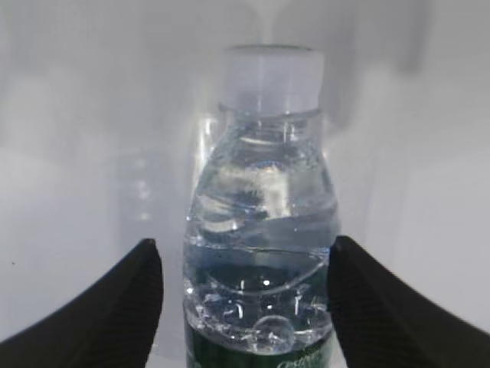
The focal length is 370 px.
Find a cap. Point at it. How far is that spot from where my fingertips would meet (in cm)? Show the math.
Where the fingertips would meet: pixel (243, 247), depth ≈ 12.1 cm
Cap: pixel (271, 80), depth ≈ 14.2 cm
Ahead = object depth − fingertip depth = 14.2 − 12.1 = 2.1 cm
Right of the fingertips ≈ 1.0 cm
Down from the fingertips ≈ -5.9 cm
Straight-line distance = √(ahead² + right² + down²) = √(2.1² + 1.0² + (-5.9)²) = 6.3 cm
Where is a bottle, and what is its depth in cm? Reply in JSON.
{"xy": [259, 312], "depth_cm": 12.3}
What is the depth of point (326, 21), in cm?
13.9
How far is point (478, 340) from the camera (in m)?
0.065
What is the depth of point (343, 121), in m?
0.154
